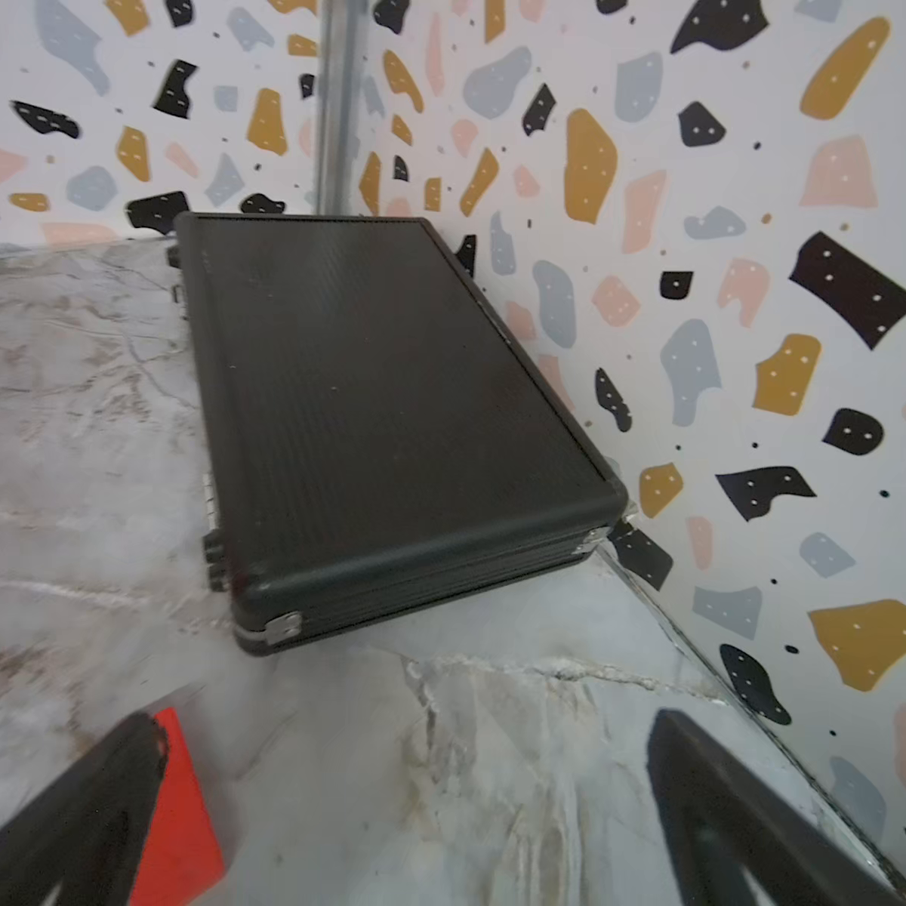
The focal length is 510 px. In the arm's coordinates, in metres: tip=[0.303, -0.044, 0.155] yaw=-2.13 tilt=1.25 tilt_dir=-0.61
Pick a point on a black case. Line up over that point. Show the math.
Black case: pixel (411, 476)
Spot straight below the gripper: (352, 868)
Gap right in the picture ~ 0.013 m
Gap up in the picture ~ 0.136 m
Picture right, in the arm's axes = (cos(yaw), sin(yaw)) = (cos(-2.13), sin(-2.13)) = (-0.531, -0.848)
Picture up, in the arm's axes = (-sin(yaw), cos(yaw)) = (0.848, -0.531)
Move = gap right * picture right + gap up * picture up = 0.013 * (-0.531, -0.848) + 0.136 * (0.848, -0.531) = (0.108, -0.083) m
New position = tip + move = (0.303, -0.044) + (0.108, -0.083) = (0.411, -0.127) m
Length of the move = sqrt(0.108**2 + (-0.083)**2) = 0.136 m
Lined up to begin with (within 0.02 m)? 0.136 >= 0.02, so no
